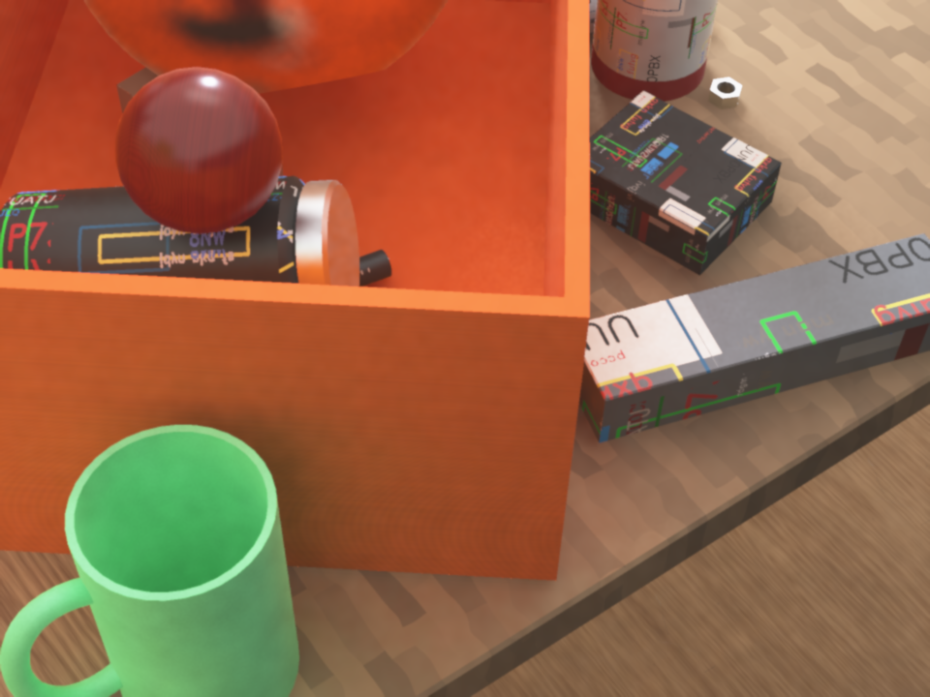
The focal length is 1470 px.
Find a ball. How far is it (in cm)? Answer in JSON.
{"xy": [198, 150], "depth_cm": 56.0}
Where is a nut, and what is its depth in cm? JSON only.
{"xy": [728, 95], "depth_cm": 81.1}
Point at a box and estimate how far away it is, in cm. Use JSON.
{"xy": [676, 181], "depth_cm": 73.5}
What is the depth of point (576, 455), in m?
0.663
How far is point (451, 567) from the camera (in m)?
0.616
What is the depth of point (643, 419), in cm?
66.4
